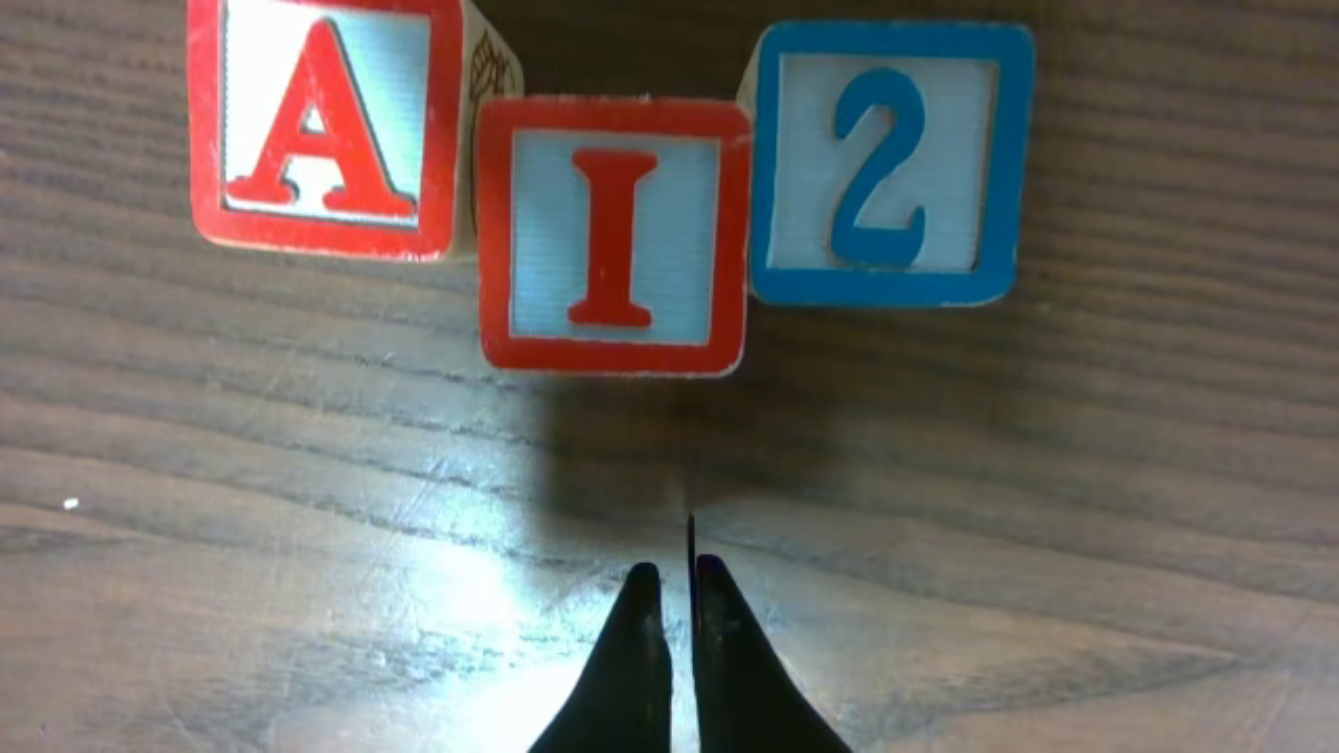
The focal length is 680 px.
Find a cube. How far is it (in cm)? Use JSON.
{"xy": [890, 103], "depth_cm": 7.3}
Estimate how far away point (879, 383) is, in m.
0.109
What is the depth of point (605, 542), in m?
0.114
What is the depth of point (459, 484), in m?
0.112
